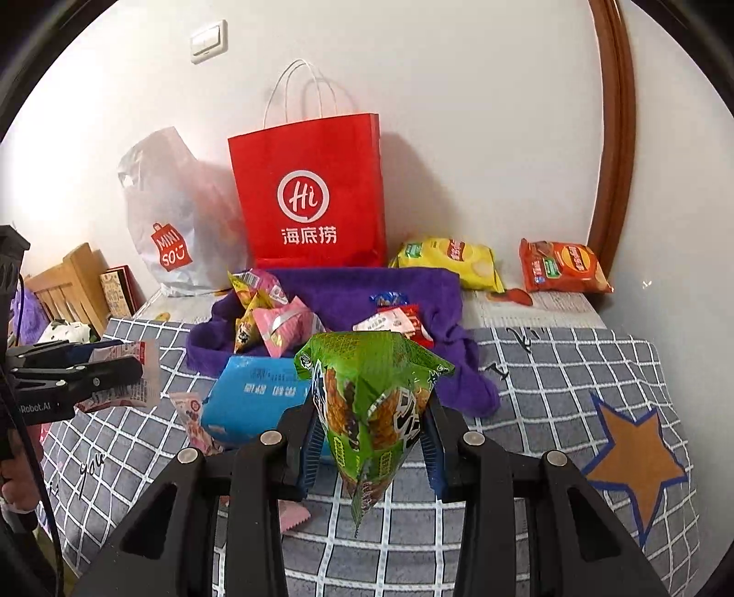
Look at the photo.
Relative to the camera, pixel (x=480, y=444) sits at a depth of 7.2 cm.
The distance from the camera to pixel (x=505, y=394) comes out to 26.9 cm.
In this image, the depth of pixel (x=182, y=117) is roughly 38.3 cm.
Pixel (x=268, y=206) lies at roughly 40.6 cm from the camera.
Pixel (x=388, y=225) sits 51.8 cm from the camera.
